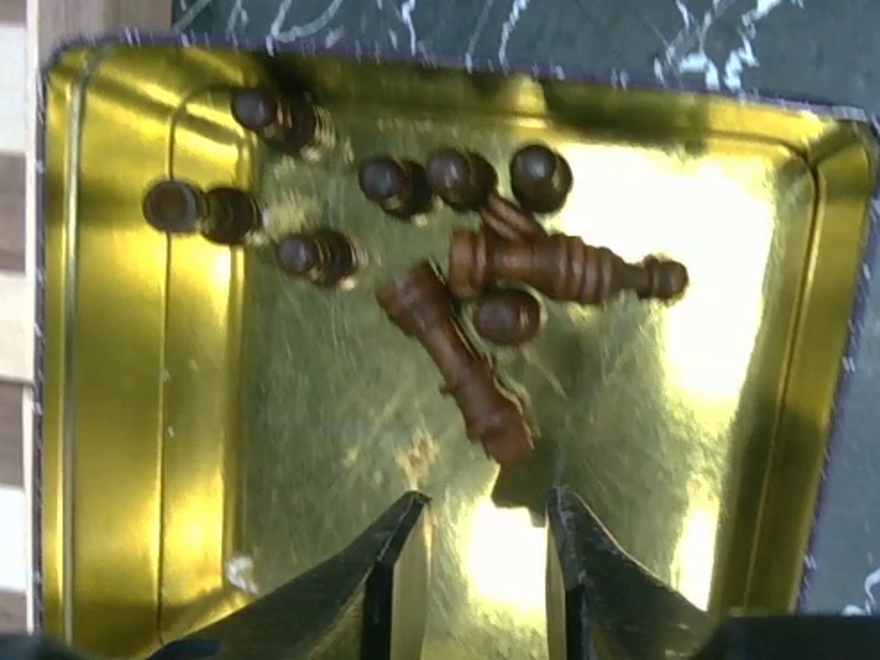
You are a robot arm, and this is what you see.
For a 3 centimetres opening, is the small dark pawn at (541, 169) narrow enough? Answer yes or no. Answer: Yes.
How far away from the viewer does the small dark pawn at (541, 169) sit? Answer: 17 centimetres.
